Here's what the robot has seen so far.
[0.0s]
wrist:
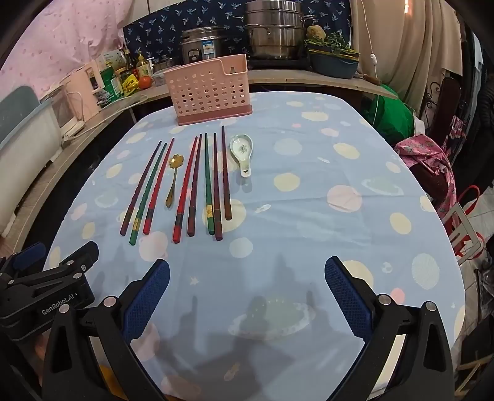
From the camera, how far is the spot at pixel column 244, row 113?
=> 406 mm
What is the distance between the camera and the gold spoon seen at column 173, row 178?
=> 282 mm
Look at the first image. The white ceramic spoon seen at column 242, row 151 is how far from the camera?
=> 298 mm
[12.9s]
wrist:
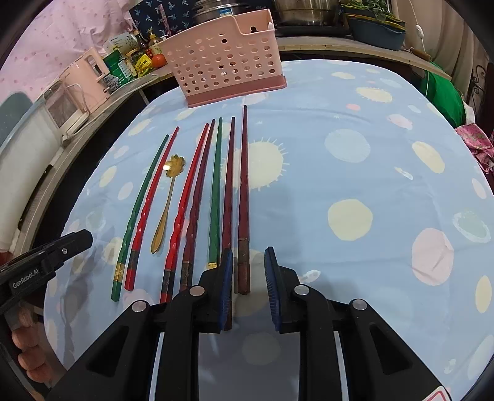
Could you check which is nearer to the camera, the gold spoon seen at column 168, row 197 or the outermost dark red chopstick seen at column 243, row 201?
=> the outermost dark red chopstick
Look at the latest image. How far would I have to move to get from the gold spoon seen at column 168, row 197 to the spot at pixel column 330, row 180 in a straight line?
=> 156 mm
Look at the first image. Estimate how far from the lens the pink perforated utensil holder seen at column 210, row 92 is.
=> 359 mm
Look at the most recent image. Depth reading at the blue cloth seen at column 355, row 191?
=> 136 mm
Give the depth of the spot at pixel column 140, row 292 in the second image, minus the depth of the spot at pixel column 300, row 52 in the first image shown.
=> -507 mm
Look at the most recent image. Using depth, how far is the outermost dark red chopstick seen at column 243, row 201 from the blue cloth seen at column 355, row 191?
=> 93 mm
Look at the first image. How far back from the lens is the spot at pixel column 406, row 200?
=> 207 mm
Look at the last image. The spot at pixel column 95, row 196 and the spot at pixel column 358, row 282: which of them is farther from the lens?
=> the spot at pixel column 95, row 196
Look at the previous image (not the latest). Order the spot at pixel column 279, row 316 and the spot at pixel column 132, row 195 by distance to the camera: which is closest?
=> the spot at pixel column 279, row 316
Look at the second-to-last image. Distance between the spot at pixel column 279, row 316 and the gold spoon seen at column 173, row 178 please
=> 242 mm
